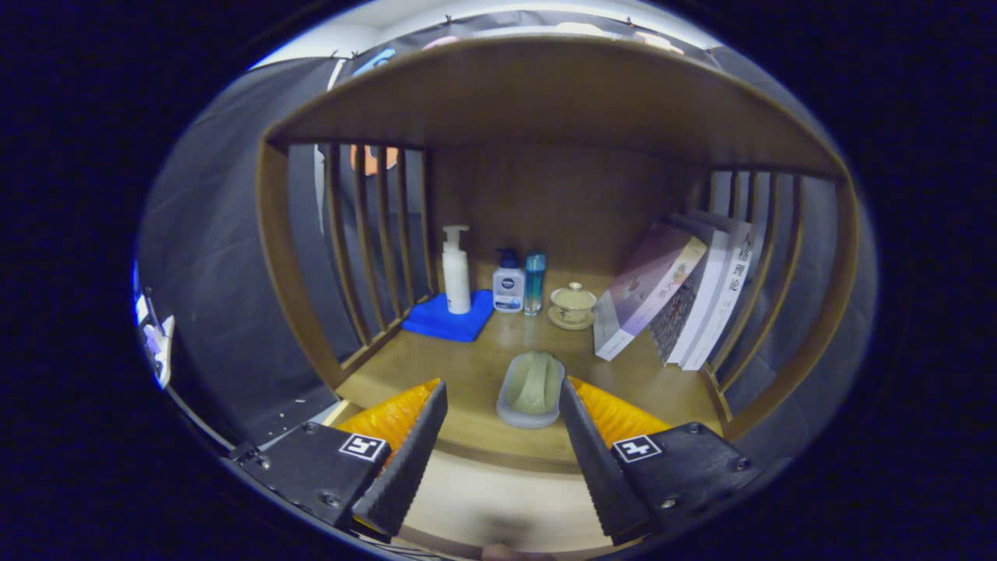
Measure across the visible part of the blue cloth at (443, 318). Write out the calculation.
Actual size ≈ 16.3 cm
Edge pixels: (403, 323), (491, 314)
Size in the image = sqrt((491 - 403)^2 + (323 - 314)^2) = 88 px
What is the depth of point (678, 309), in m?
0.31
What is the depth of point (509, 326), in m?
0.45
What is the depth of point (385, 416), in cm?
9.0
